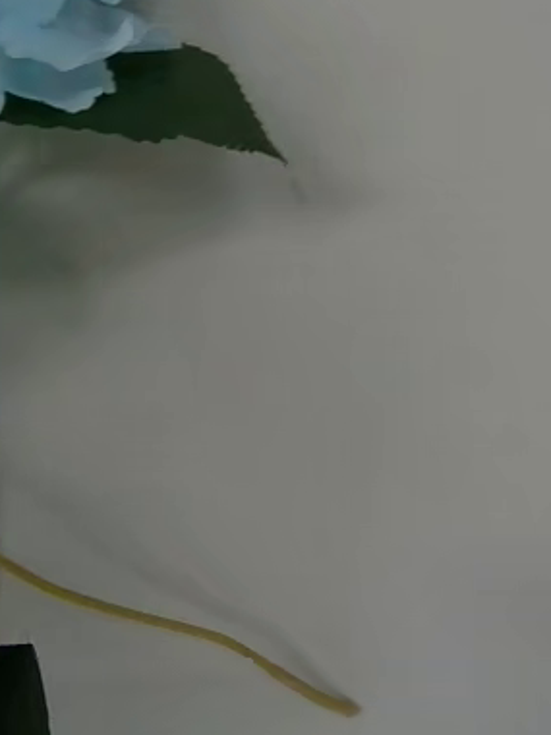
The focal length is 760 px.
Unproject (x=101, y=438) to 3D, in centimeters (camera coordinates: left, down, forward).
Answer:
(6.0, 2.4, 26.8)

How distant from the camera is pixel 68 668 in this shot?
29.5cm

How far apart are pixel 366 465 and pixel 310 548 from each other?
0.036 m

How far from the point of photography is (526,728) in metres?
0.270

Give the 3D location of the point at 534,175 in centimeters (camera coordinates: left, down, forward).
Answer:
(-7.8, -5.8, 22.1)

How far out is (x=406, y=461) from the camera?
0.825 ft

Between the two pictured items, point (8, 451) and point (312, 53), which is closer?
point (312, 53)

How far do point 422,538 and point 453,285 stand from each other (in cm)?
8.6

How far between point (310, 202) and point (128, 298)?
0.225 feet

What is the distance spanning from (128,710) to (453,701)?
0.119m

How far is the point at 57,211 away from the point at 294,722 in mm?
198

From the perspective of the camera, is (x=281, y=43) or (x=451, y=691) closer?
(x=281, y=43)

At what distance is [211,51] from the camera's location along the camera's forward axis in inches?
8.93

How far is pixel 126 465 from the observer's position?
26.9cm

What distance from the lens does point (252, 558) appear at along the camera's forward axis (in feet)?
0.887

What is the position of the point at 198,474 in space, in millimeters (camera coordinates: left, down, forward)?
(26, 36, 265)

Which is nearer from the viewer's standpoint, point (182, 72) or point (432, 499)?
point (182, 72)

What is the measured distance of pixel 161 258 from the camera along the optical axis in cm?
24.7

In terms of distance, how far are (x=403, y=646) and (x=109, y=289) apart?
0.158m

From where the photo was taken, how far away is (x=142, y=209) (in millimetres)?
244

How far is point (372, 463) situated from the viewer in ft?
0.833
